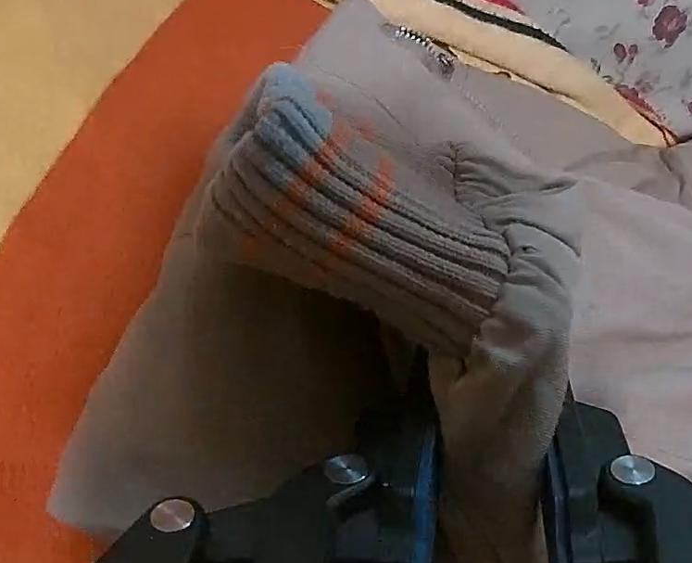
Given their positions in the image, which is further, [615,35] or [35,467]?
[615,35]

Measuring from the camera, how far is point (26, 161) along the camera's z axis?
0.149m

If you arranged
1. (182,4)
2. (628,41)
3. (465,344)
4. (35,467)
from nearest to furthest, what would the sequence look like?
(465,344) < (35,467) < (182,4) < (628,41)

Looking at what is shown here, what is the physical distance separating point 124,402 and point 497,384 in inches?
3.18

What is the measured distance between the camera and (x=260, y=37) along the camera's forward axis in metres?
0.212

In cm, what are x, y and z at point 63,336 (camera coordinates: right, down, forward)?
(-7.5, 1.5, 13.6)

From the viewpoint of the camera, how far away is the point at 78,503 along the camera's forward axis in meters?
0.111

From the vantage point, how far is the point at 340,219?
9.9 centimetres

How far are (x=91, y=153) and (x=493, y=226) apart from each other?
0.122m

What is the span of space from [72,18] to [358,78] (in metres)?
0.112

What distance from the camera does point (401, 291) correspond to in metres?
0.100

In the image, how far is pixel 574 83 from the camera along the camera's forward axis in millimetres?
259

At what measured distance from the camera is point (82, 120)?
16.3cm

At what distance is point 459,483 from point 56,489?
89 mm

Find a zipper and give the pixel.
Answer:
[430,49]

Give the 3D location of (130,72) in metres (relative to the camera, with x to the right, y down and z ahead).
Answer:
(-0.078, -0.068, 0.179)

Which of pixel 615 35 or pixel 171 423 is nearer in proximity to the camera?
pixel 171 423

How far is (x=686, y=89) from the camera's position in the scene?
26.5 centimetres
